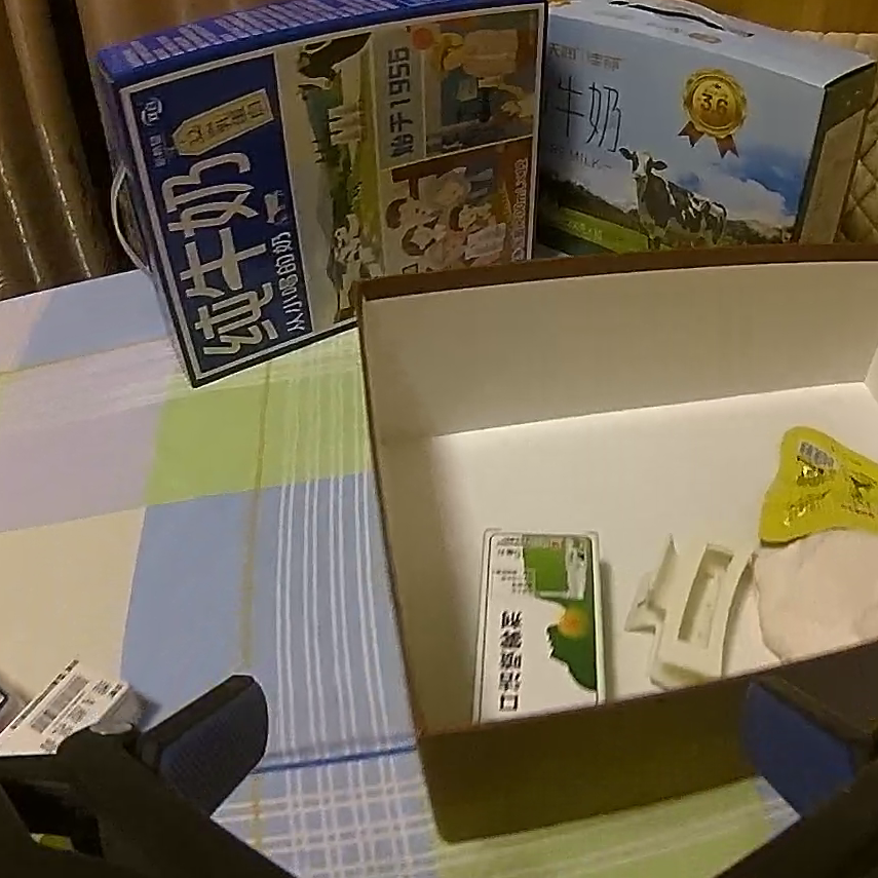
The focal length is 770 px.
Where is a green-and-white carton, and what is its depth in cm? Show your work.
Location: (538, 627)
Edge pixels: (481, 626), (597, 626)
Span in the image = 597 − 481 = 116 px
Physical span ≈ 5.2 cm
Distance = focal length × physical span ÷ span in the image = 770 × 5.2 ÷ 116 = 34.5 cm
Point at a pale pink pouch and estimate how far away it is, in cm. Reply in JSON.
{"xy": [837, 589], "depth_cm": 34.4}
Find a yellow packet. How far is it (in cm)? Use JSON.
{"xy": [827, 488], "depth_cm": 40.6}
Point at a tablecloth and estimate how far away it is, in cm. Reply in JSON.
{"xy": [62, 483], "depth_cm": 43.1}
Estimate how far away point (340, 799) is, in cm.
31.4
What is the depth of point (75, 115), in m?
1.18
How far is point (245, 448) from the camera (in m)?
0.45
